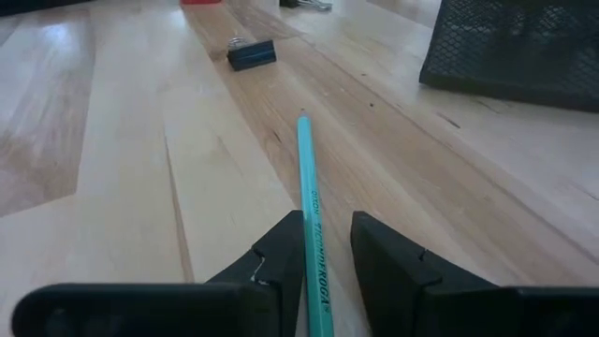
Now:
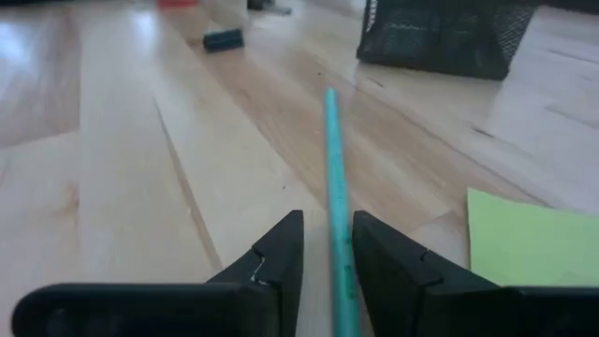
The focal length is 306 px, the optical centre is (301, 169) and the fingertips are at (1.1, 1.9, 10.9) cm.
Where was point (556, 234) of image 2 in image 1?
out of view
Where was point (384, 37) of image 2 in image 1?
[453, 54]
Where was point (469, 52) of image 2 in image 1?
[563, 73]
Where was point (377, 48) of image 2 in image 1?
[445, 69]
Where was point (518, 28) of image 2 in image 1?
out of view
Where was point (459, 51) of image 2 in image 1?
[549, 71]
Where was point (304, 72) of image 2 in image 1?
[348, 100]
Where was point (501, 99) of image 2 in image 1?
out of view
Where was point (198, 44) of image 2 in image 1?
[223, 58]
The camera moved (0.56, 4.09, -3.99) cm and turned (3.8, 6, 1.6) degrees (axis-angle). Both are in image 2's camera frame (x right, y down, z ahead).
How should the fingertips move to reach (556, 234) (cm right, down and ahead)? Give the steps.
Same point in image 1: out of view, so can't triangulate
Depth by eye ~ 10.9 cm
Right of the camera = (x - centre x) * depth / focal length = (556 - 301) * 10.9 / 306 = 9.1 cm
Down from the camera = (y - centre y) * depth / focal length = (234 - 169) * 10.9 / 306 = 2.3 cm
Offset = (right, down, depth) - fingertips = (9.1, 2.3, 10.9) - (1.1, 1.9, 10.9) = (8.0, 0.4, 0.0) cm
Between the fingers? no
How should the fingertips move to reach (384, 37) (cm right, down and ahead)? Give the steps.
Same point in image 1: (453, 54)
Lens distortion: small
Without the rotation = (453, 54) rotated by (-3.8, -6, -1.6) degrees = (409, 78)
Disparity in y = 78 - 37 = 41 px
Pixels from centre = 78 - 169 = -91 px
Depth = (focal length * move down - pixels from centre * move ahead) / disparity = (306 * 4.09 - (-91) * (-3.99)) / 41 = (1251.54 - 363.09) / 41 = 888.45 / 41 = 21.7 cm
Right of the camera = (x - centre x) * depth / focal length = (384 - 301) * 21.7 / 306 = 5.9 cm
Down from the camera = (y - centre y) * depth / focal length = (37 - 169) * 21.7 / 306 = -9.4 cm
Offset = (right, down, depth) - fingertips = (5.9, -9.4, 21.7) - (1.1, 1.9, 10.9) = (4.8, -11.3, 10.8) cm
Between the fingers? no
